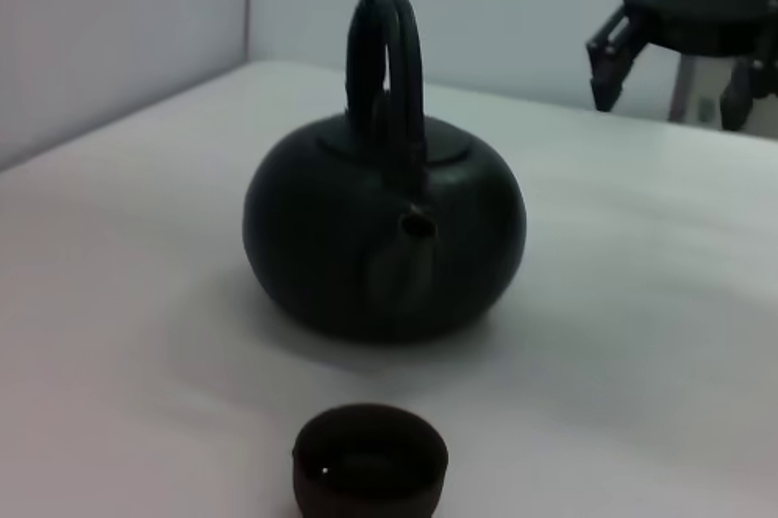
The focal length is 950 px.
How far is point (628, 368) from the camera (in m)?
0.431
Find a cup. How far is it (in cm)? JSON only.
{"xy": [371, 461], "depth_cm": 33.6}
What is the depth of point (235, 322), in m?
0.441
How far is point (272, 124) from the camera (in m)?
0.727
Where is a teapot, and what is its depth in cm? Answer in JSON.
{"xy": [383, 231], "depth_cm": 38.9}
